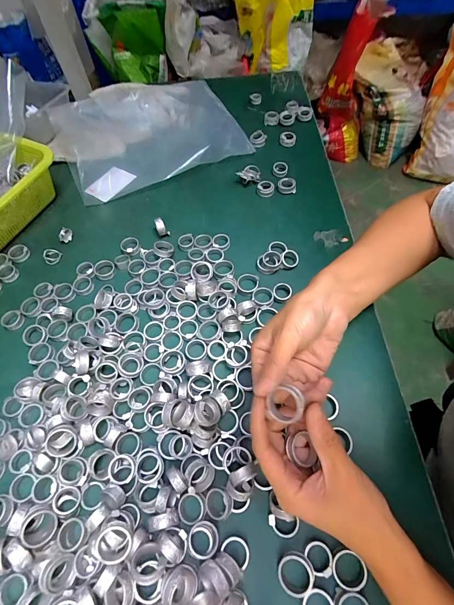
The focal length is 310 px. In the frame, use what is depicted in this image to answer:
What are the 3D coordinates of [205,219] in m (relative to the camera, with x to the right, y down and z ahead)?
(-0.032, -0.122, 0.457)

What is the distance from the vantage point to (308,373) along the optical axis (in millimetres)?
280

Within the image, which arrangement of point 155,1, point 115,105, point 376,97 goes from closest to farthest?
point 115,105 < point 155,1 < point 376,97

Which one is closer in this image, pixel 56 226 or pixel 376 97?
pixel 56 226

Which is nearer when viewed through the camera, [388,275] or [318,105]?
[388,275]

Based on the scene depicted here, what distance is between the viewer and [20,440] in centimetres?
31.4

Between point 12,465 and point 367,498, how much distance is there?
1.049 feet

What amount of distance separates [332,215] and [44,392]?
0.447 m

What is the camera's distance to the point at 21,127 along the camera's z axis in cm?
46.9

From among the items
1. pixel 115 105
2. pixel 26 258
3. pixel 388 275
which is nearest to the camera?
pixel 388 275

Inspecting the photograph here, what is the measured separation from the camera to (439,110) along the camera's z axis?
1391mm

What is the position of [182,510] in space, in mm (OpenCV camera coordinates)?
(-41, 193, 288)

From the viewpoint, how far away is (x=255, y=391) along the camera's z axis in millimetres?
234

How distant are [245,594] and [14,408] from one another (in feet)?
0.938

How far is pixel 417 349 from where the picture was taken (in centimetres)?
109.0

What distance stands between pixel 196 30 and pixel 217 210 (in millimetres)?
1331

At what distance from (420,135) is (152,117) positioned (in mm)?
1496

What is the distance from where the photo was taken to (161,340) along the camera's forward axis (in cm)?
36.5

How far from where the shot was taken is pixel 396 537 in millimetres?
207

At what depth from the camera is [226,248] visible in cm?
43.0

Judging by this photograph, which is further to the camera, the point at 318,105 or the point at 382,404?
the point at 318,105

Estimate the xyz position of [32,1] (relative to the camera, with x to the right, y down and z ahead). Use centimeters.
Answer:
(-31.9, -49.4, 50.9)

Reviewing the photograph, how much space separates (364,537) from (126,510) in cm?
19.8
